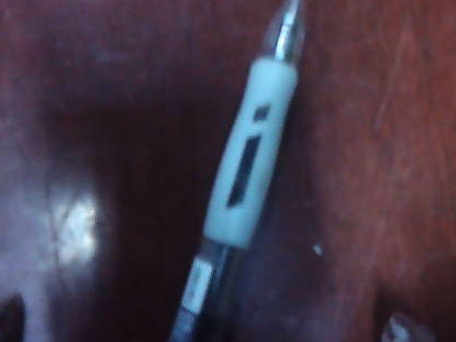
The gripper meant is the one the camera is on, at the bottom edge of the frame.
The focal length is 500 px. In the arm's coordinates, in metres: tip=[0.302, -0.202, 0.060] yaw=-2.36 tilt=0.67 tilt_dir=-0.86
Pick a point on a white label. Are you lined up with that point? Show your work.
White label: at (200, 274)
Going straight down, the gripper lands at: (197, 334)
Gap right in the image ≈ 0.000 m
Gap up in the image ≈ 0.011 m
Image right, in the arm's axes = (cos(yaw), sin(yaw)) = (cos(-2.36), sin(-2.36)) = (-0.710, -0.704)
Image up, in the arm's axes = (-sin(yaw), cos(yaw)) = (0.704, -0.710)
Move = gap right × image right + gap up × image up = 0.000 × (-0.710, -0.704) + 0.011 × (0.704, -0.710) = (0.008, -0.008) m
Target = tip + move = (0.302, -0.202) + (0.008, -0.008) = (0.310, -0.210) m
Length of the move = √(0.008² + (-0.008)²) = 0.011 m
Lined up (within 0.02 m)? 0.011 < 0.02, so yes
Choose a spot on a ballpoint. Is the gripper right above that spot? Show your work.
Ballpoint: at (247, 165)
Going straight down, the gripper lands at: (197, 334)
Gap right in the image ≈ 0.008 m
Gap up in the image ≈ 0.033 m
Image right, in the arm's axes = (cos(yaw), sin(yaw)) = (cos(-2.36), sin(-2.36)) = (-0.710, -0.704)
Image up, in the arm's axes = (-sin(yaw), cos(yaw)) = (0.704, -0.710)
Move = gap right × image right + gap up × image up = 0.008 × (-0.710, -0.704) + 0.033 × (0.704, -0.710) = (0.018, -0.029) m
Target = tip + move = (0.302, -0.202) + (0.018, -0.029) = (0.320, -0.231) m
Length of the move = √(0.018² + (-0.029)²) = 0.034 m
Lined up (within 0.02 m)? 0.034 ≥ 0.02, so no
